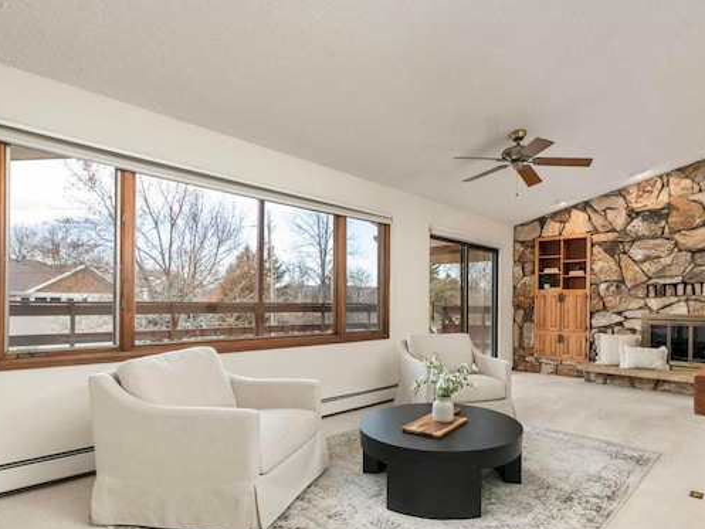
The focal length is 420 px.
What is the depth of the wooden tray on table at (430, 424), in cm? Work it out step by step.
Edges: (402, 427), (463, 425)
Real size ≈ 37.0 cm
Apparent size = sqrt((463 - 402)^2 + (427 - 425)^2) = 61 px
Distance from the camera = focal length * real size / apparent size = 420 * 37.0 / 61 = 254.8 cm
